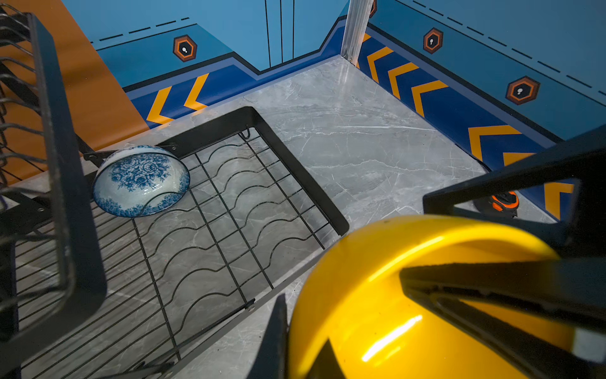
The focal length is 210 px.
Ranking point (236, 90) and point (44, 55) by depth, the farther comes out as point (236, 90).
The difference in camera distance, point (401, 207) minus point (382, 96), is -156 mm.
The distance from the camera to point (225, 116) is 389 mm.
